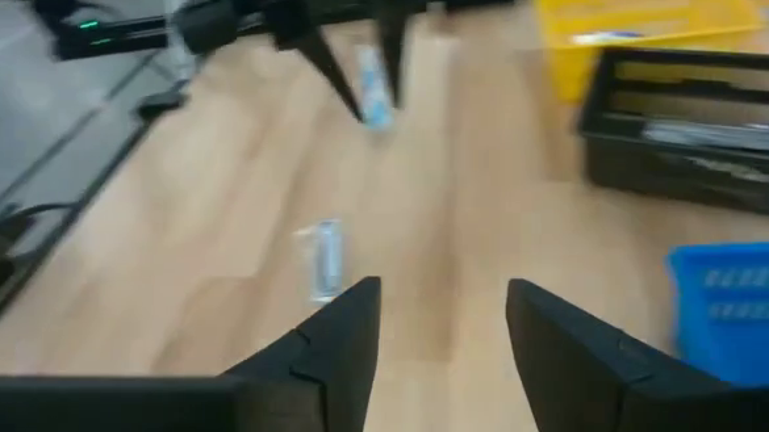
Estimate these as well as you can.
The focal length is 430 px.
Question: how far do the fingers have to go forward to get to the black bin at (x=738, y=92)
A rough figure will do.
Answer: About 22 cm.

Question: How far is the black bin displaced sideways from the gripper fingers? A rough figure will do.
Answer: 22 cm to the right.

Question: To have my jaws aim straight at the black bin, which way in my camera view: up or down?
Answer: Up.

